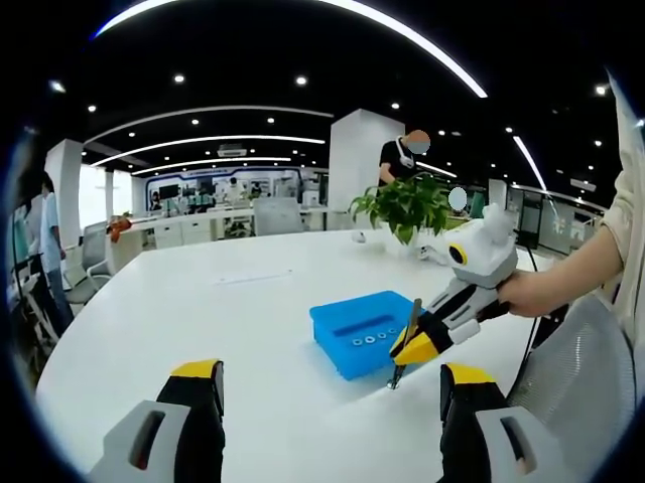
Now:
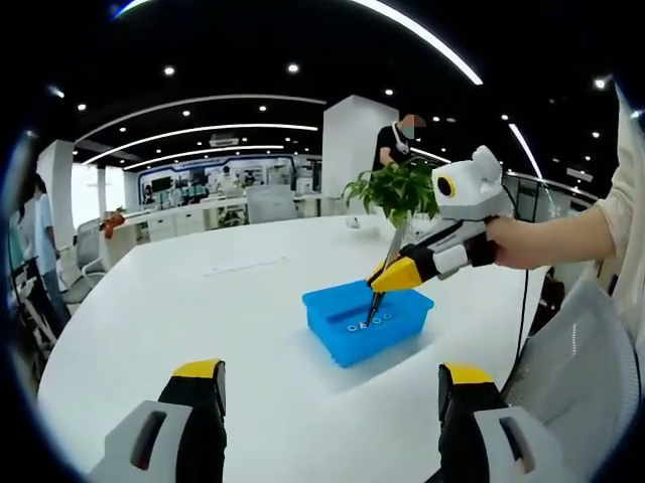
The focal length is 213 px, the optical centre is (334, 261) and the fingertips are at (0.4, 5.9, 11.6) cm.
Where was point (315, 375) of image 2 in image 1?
[320, 387]
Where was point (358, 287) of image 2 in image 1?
[364, 302]
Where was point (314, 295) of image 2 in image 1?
[322, 309]
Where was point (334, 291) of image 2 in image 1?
[340, 305]
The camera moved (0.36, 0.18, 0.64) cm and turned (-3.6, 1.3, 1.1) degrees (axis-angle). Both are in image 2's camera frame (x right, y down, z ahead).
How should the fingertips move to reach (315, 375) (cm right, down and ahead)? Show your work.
Same point in image 1: (320, 387)
Lens distortion: too large to triangulate
Depth by eye ≈ 23.3 cm
Right of the camera ≈ -2.2 cm
Down from the camera ≈ 13.9 cm
Offset = (right, down, depth) − fingertips = (-2.2, 13.9, 23.3) − (0.4, 5.9, 11.6) = (-2.6, 8.0, 11.7) cm
Between the fingers? no
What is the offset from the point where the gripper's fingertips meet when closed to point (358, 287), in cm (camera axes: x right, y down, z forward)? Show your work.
Same point in image 1: (364, 302)
Lens distortion: small
Without the rotation = (364, 302) rotated by (3.6, -1.3, -1.1) degrees = (359, 288)
Shift in x = 359 − 358 = 1 px, too small to triangulate
Depth by eye ≈ 35.6 cm
Right of the camera = (x − centre x) × depth / focal length = (358 − 334) × 35.6 / 213 = 4.0 cm
Down from the camera = (y − centre y) × depth / focal length = (287 − 261) × 35.6 / 213 = 4.3 cm
Offset = (right, down, depth) − fingertips = (4.0, 4.3, 35.6) − (0.4, 5.9, 11.6) = (3.6, -1.6, 24.0) cm
Between the fingers? no
